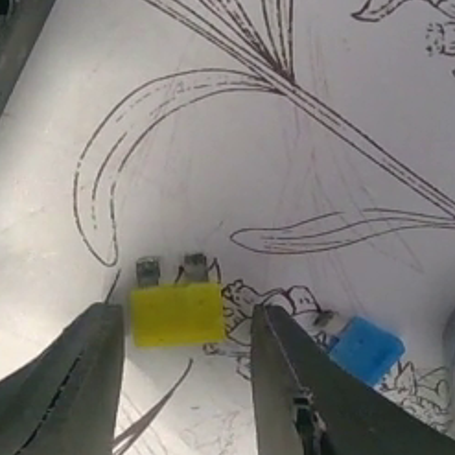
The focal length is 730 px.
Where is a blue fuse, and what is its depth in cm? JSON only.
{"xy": [363, 349], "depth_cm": 15.2}
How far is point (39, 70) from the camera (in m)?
0.133
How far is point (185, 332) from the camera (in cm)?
14.6
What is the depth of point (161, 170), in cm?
14.0
